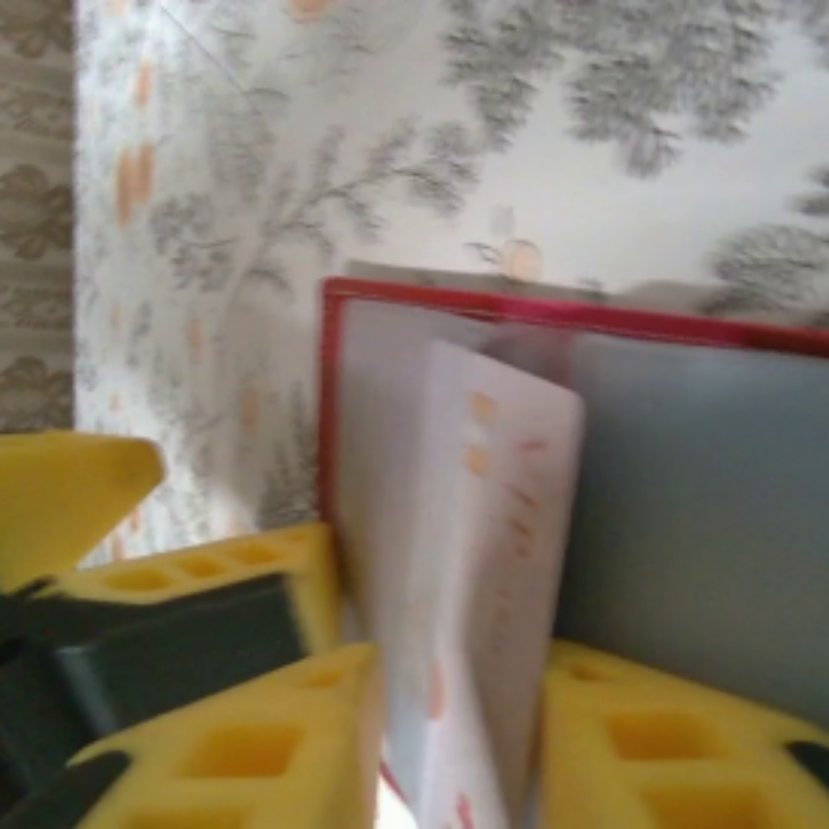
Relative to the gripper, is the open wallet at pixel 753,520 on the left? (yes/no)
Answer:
No
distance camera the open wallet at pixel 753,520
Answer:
Approximately 78 mm
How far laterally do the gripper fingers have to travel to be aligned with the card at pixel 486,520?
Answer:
Right: 5 mm
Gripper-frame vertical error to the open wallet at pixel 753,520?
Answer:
Up: 27 mm
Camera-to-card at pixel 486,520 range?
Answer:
Approximately 101 mm
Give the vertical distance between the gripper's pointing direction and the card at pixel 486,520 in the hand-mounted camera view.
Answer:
Up: 15 mm
